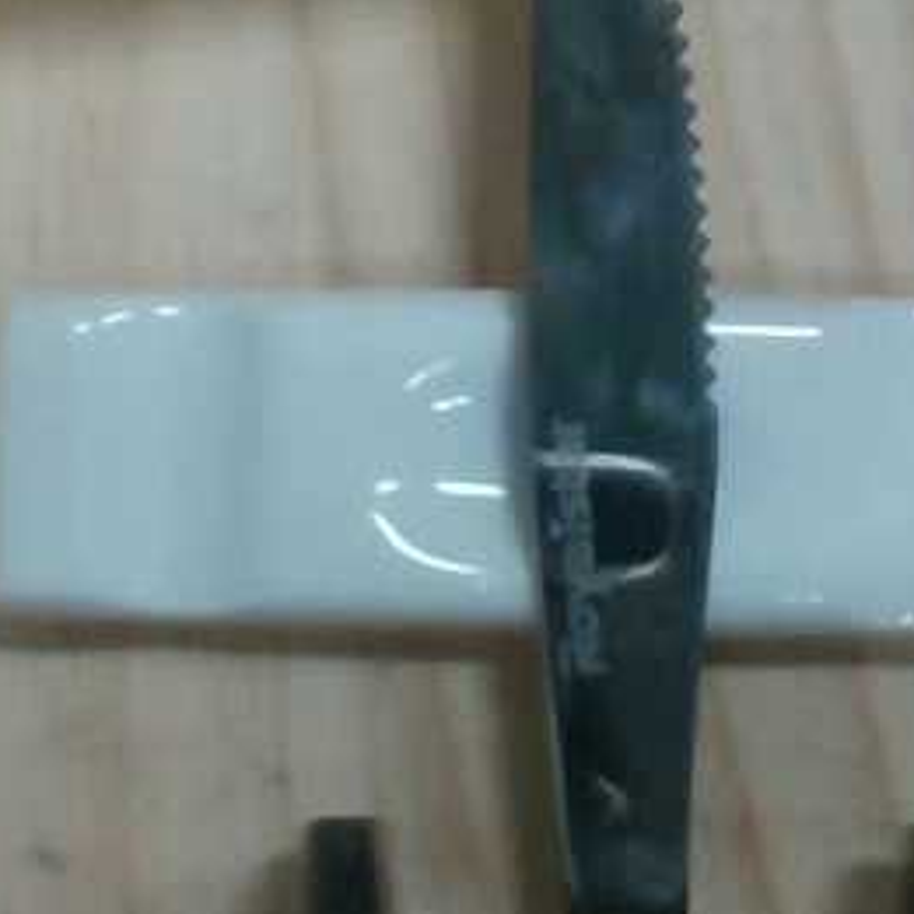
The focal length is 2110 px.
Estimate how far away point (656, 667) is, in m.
0.200
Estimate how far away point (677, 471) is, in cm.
20.0
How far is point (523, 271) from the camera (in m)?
0.215
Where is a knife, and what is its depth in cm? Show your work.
Position in the image: (614, 404)
Endpoints: (530, 481), (716, 481)
Apparent size = 716 - 530 = 186 px
Real size ~ 1.7 cm
Distance from the camera = focal length * real size / apparent size = 2110 * 1.7 / 186 = 19.3 cm
